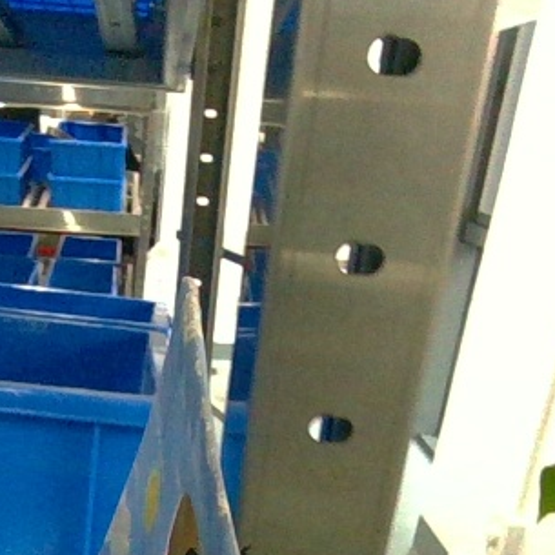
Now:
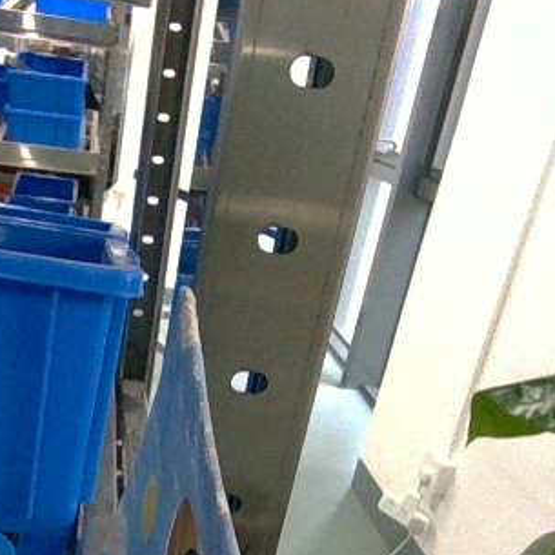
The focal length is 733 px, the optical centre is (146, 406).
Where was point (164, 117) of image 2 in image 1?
[204, 200]
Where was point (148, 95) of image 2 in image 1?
[187, 179]
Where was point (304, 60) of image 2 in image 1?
[352, 235]
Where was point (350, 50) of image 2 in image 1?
[401, 222]
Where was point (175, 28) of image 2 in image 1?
[210, 114]
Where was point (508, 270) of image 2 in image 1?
out of view
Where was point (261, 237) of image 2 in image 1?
[313, 416]
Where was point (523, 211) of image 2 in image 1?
out of view
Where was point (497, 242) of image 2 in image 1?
out of view
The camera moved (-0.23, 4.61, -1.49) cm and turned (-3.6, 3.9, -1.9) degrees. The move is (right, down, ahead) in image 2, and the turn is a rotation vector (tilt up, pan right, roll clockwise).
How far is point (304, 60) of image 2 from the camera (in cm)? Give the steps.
In image 1: (352, 235)
Lens distortion: small
Without the rotation = (352, 235) rotated by (3.6, -3.9, 1.9) degrees = (308, 195)
Disparity in y = 195 - 60 = 135 px
Pixels from centre = 195 - 406 = -211 px
Depth = (focal length · move down - pixels from centre · move ahead) / disparity = (733 · 4.61 - (-211) · (-1.49)) / 135 = (3379.13 - 314.39) / 135 = 3064.74 / 135 = 22.7 cm
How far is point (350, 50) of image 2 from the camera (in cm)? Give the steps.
In image 1: (401, 222)
Lens distortion: small
Without the rotation = (401, 222) rotated by (3.6, -3.9, 1.9) degrees = (357, 184)
Disparity in y = 184 - 50 = 134 px
Pixels from centre = 184 - 406 = -222 px
Depth = (focal length · move down - pixels from centre · move ahead) / disparity = (733 · 4.61 - (-222) · (-1.49)) / 134 = (3379.13 - 330.78) / 134 = 3048.35 / 134 = 22.7 cm
